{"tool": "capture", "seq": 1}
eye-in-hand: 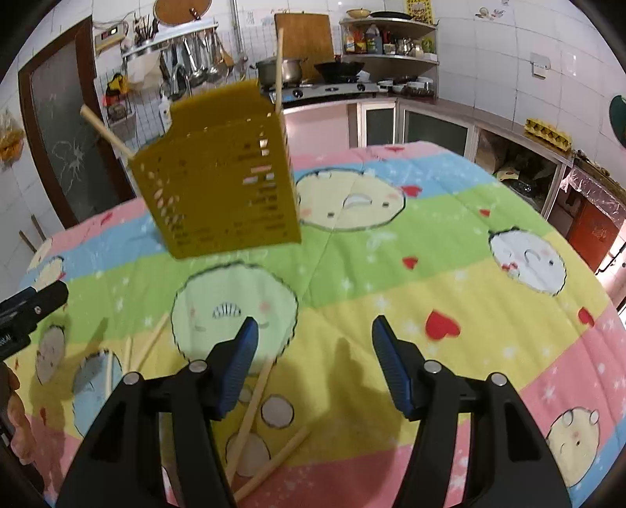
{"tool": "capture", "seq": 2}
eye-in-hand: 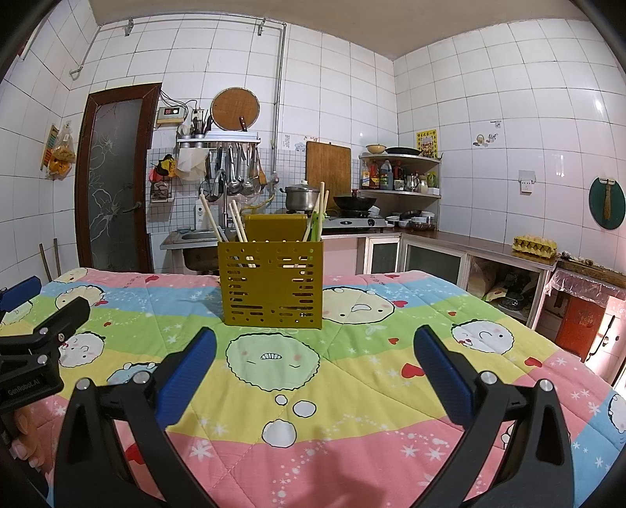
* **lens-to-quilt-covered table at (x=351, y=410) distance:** 0.19 m
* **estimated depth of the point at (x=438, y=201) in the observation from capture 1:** 0.26 m
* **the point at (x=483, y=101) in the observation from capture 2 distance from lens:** 1.27 m
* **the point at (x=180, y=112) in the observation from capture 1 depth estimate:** 0.20 m
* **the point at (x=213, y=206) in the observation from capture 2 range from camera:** 1.54 m
